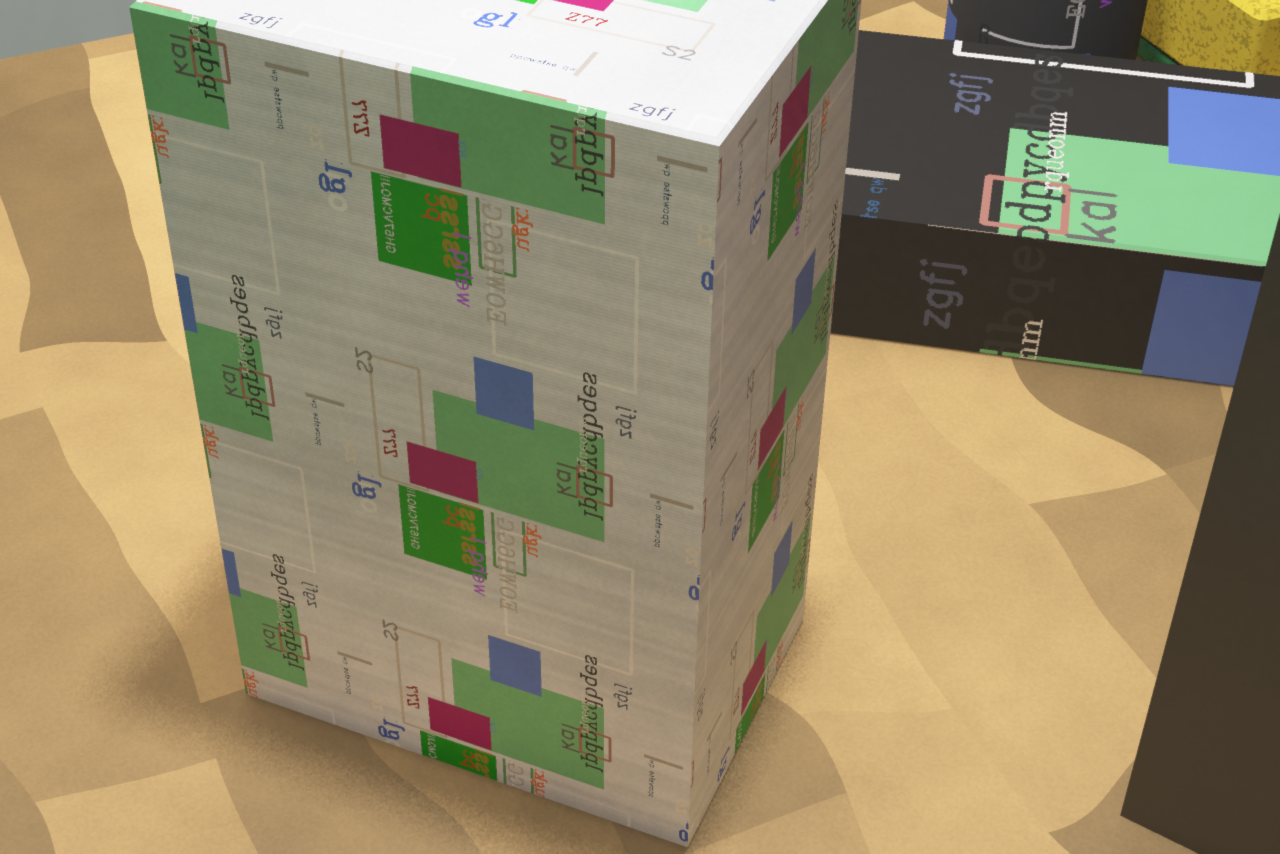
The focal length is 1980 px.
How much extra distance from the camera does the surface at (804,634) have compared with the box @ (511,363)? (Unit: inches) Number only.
4.0
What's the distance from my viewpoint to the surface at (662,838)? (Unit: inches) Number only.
14.5
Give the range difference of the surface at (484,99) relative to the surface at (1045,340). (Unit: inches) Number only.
-7.7
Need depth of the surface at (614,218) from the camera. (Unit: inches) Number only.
11.2
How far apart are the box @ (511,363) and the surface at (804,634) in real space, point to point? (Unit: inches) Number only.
5.0
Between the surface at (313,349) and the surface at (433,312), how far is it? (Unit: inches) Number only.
1.1
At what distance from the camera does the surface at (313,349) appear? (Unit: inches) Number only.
12.8
